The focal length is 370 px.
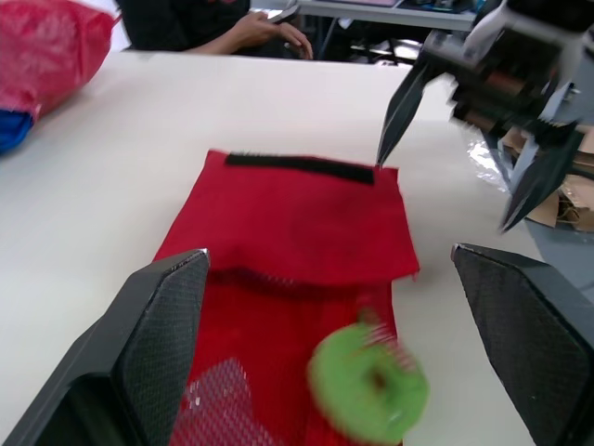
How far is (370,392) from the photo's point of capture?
0.636 feet

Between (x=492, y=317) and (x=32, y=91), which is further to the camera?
(x=32, y=91)

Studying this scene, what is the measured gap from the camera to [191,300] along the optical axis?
3.36 inches

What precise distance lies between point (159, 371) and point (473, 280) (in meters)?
0.075

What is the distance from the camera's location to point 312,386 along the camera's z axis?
0.203m

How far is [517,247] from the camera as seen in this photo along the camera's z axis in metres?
0.281

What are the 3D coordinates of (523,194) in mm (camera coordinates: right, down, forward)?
(126, -17, 206)

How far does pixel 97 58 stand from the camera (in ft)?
1.692

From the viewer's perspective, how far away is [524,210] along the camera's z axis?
20.8 centimetres

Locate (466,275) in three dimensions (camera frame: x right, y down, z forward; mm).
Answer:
(44, 13, 96)

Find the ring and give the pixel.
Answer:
[368, 383]

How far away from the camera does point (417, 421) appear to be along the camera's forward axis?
0.186 meters

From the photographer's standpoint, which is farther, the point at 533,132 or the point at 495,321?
the point at 533,132

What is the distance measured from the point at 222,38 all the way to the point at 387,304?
2.849 feet

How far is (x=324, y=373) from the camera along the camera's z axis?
0.202 m

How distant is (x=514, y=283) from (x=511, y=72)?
0.601 feet

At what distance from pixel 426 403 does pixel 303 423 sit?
0.066 meters

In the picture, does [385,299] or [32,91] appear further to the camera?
[32,91]
